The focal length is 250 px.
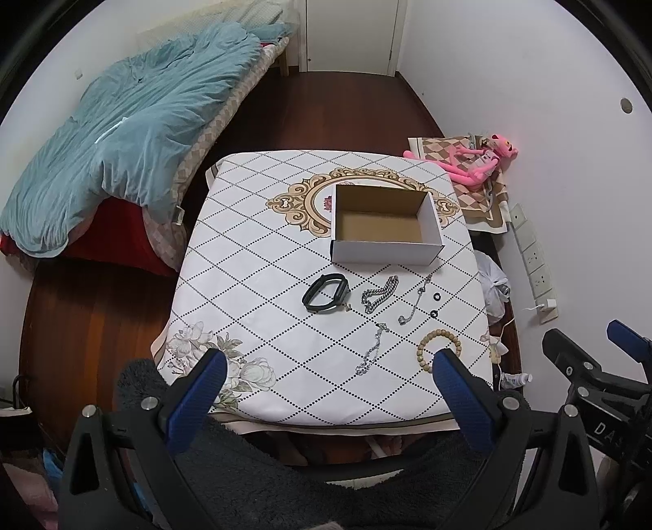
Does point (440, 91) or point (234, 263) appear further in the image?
point (440, 91)

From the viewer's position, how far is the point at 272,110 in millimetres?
1443

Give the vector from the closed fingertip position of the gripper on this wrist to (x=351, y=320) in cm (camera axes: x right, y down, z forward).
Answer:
(3.7, 3.2, 25.6)

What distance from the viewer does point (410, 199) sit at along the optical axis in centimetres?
43.7

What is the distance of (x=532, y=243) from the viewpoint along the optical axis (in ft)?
2.14

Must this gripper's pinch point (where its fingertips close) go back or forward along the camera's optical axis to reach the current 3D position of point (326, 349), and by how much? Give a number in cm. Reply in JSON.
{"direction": "forward", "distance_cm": 23.5}

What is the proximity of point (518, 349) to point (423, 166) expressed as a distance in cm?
74.4

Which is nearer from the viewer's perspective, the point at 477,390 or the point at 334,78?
the point at 477,390

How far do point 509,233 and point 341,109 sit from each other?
136.2 centimetres

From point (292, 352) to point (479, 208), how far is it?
0.84 m

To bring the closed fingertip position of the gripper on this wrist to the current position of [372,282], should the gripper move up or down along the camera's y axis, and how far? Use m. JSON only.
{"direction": "up", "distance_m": 0.026}

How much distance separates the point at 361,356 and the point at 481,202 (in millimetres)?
836

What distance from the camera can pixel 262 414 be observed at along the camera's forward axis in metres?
0.32

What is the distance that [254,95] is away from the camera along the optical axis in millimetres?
1583

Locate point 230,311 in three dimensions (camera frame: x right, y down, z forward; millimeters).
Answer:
(-160, 56, 385)

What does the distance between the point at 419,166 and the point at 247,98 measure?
5.811ft

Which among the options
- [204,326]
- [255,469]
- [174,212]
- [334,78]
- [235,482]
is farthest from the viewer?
[334,78]

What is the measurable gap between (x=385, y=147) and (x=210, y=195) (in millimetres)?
1128

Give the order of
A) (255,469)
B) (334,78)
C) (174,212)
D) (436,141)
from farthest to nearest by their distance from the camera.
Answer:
(334,78)
(436,141)
(174,212)
(255,469)

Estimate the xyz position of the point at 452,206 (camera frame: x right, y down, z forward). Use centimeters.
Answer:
(28.1, -16.0, 49.7)

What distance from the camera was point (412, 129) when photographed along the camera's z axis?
138.8cm

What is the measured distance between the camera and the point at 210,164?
1.19 meters

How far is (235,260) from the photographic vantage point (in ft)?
1.40

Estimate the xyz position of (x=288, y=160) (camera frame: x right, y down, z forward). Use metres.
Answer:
(-0.094, -0.276, 0.542)

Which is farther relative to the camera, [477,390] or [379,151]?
[379,151]

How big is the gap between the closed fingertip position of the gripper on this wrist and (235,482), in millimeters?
257

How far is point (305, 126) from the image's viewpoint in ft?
4.40
